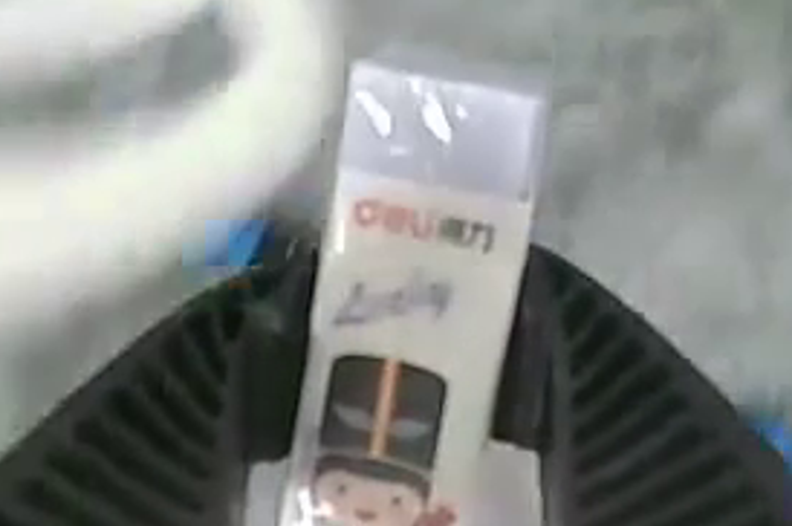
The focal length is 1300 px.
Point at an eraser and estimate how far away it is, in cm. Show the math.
Position in the image: (417, 183)
Edges: (300, 395), (488, 429)
Apparent size = √((488 - 300)² + (429 - 395)²) = 191 px
Actual size ≈ 1.8 cm
Depth = focal length × actual size / apparent size = 1300 × 1.8 / 191 = 12.3 cm
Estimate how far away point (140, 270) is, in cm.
19.8
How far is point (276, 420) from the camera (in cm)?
11.9
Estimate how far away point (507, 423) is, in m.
0.12
